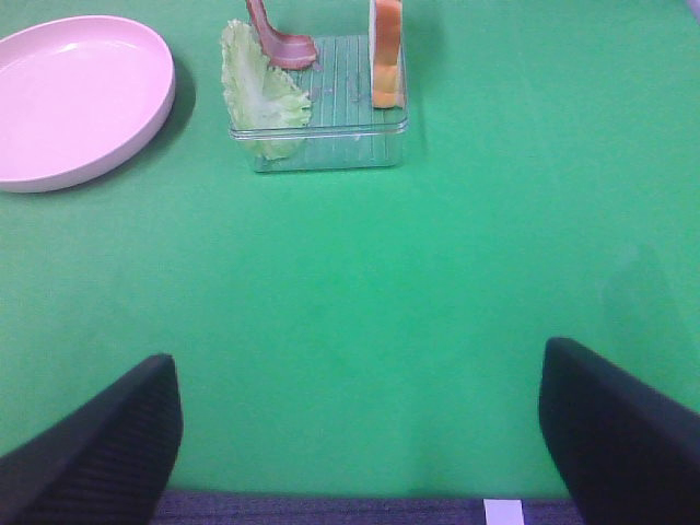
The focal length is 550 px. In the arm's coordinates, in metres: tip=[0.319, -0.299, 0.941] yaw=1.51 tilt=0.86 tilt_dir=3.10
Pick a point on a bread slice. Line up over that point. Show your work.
Bread slice: at (383, 35)
Where the gripper would land: (350, 480)
Gap right in the picture ≈ 0.027 m
Gap up in the picture ≈ 0.296 m
Picture right, in the arm's axes = (cos(yaw), sin(yaw)) = (cos(1.51), sin(1.51)) = (0.061, 0.998)
Picture up, in the arm's axes = (-sin(yaw), cos(yaw)) = (-0.998, 0.061)
Move = gap right × picture right + gap up × picture up = 0.027 × (0.061, 0.998) + 0.296 × (-0.998, 0.061) = (-0.294, 0.045) m
Goal = tip + move = (0.319, -0.299) + (-0.294, 0.045) = (0.025, -0.254) m
Distance to move = √((-0.294)² + 0.045²) = 0.297 m
Lined up before the move (within 0.02 m)? 0.297 ≥ 0.02, so no
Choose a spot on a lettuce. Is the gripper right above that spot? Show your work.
Lettuce: at (264, 98)
Where the gripper would land: (350, 480)
Gap right in the picture ≈ -0.069 m
Gap up in the picture ≈ 0.295 m
Picture right, in the arm's axes = (cos(yaw), sin(yaw)) = (cos(1.51), sin(1.51)) = (0.061, 0.998)
Picture up, in the arm's axes = (-sin(yaw), cos(yaw)) = (-0.998, 0.061)
Move = gap right × picture right + gap up × picture up = -0.069 × (0.061, 0.998) + 0.295 × (-0.998, 0.061) = (-0.299, -0.051) m
Goal = tip + move = (0.319, -0.299) + (-0.299, -0.051) = (0.020, -0.350) m
Distance to move = √((-0.299)² + (-0.051)²) = 0.303 m
Lined up (within 0.02 m)? 0.303 ≥ 0.02, so no
